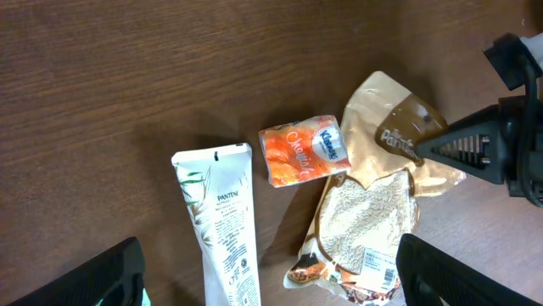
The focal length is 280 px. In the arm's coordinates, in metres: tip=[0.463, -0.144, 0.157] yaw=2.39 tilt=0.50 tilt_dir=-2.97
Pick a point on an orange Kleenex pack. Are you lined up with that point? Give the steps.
Orange Kleenex pack: pixel (304, 149)
Where the gripper would land: (219, 185)
Offset right in the picture ≈ 0.076 m
Offset up in the picture ≈ 0.029 m
Picture right, in the arm's axes = (cos(yaw), sin(yaw)) = (cos(2.39), sin(2.39)) = (-0.731, 0.683)
Picture up, in the arm's axes = (-sin(yaw), cos(yaw)) = (-0.683, -0.731)
Move = offset right × picture right + offset up × picture up = 0.076 × (-0.731, 0.683) + 0.029 × (-0.683, -0.731) = (-0.075, 0.031) m
Goal = tip + move = (0.463, -0.144) + (-0.075, 0.031) = (0.388, -0.113) m
Distance to move = √((-0.075)² + 0.031²) = 0.081 m
Lined up (within 0.02 m)? 0.081 ≥ 0.02, so no
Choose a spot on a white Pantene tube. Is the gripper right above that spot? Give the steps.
White Pantene tube: pixel (212, 169)
Where the gripper would land: (219, 185)
Offset right in the picture ≈ -0.005 m
Offset up in the picture ≈ 0.013 m
Picture right, in the arm's axes = (cos(yaw), sin(yaw)) = (cos(2.39), sin(2.39)) = (-0.731, 0.683)
Picture up, in the arm's axes = (-sin(yaw), cos(yaw)) = (-0.683, -0.731)
Move = offset right × picture right + offset up × picture up = -0.005 × (-0.731, 0.683) + 0.013 × (-0.683, -0.731) = (-0.005, -0.013) m
Goal = tip + move = (0.463, -0.144) + (-0.005, -0.013) = (0.458, -0.157) m
Distance to move = √((-0.005)² + (-0.013)²) = 0.014 m
Lined up (within 0.02 m)? 0.014 < 0.02, so yes
